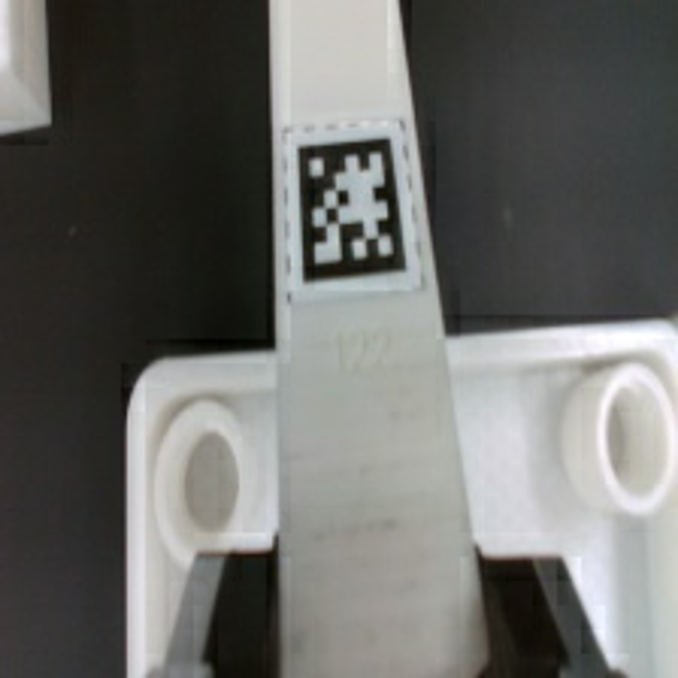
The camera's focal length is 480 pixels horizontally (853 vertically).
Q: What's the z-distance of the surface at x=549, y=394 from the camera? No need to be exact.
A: 0.22 metres
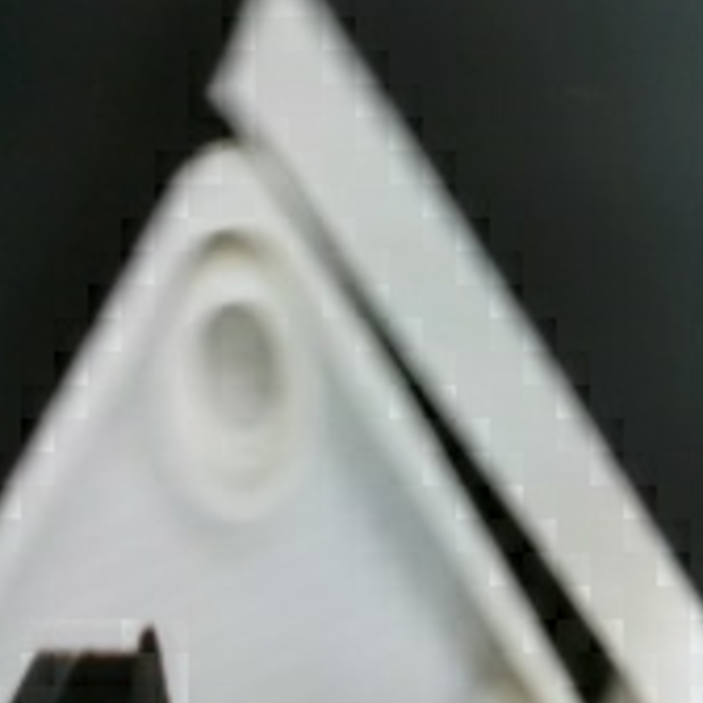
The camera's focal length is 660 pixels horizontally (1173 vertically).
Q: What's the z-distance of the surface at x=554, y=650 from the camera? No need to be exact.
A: 0.19 metres
